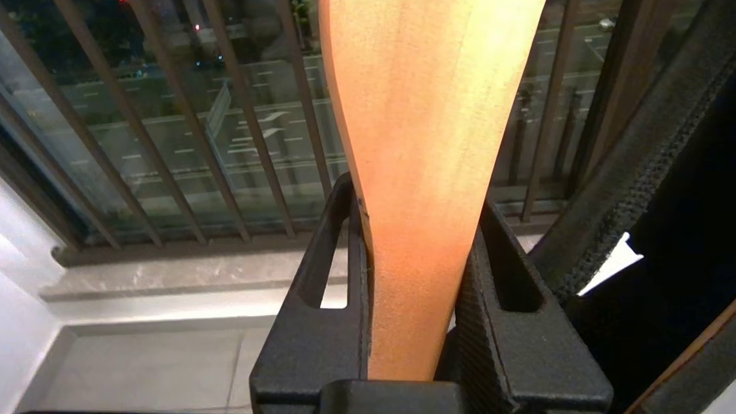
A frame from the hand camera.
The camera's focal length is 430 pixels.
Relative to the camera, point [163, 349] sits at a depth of 133.9 centimetres.
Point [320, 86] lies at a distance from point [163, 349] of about 100.9 centimetres.
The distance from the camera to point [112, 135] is 95.3 centimetres.
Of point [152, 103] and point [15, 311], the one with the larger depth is point [15, 311].
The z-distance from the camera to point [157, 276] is 118.9 centimetres.
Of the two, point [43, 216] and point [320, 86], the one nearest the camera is point [320, 86].
